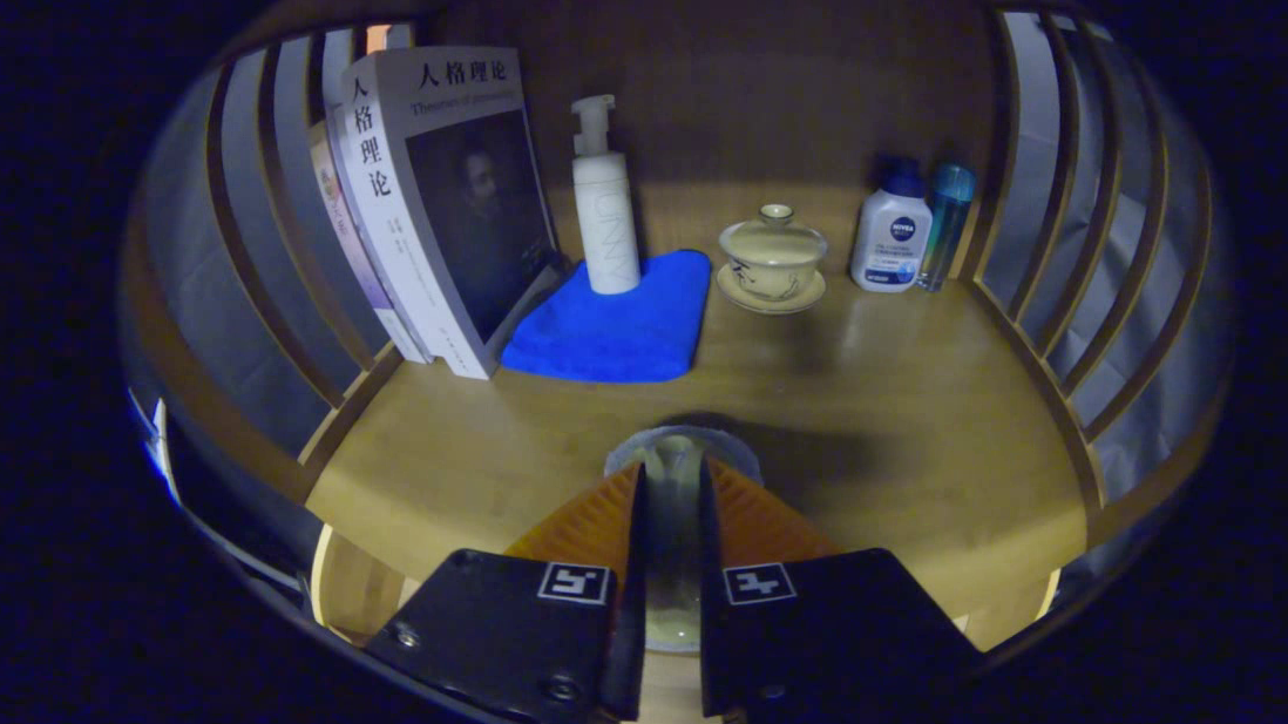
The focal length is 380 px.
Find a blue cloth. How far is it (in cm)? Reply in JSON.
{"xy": [596, 337], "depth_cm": 24.7}
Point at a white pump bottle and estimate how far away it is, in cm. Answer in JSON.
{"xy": [602, 184], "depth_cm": 25.9}
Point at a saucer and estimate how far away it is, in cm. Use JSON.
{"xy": [773, 308], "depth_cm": 27.9}
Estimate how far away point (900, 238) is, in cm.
27.0
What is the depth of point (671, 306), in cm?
27.5
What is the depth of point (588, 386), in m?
0.238
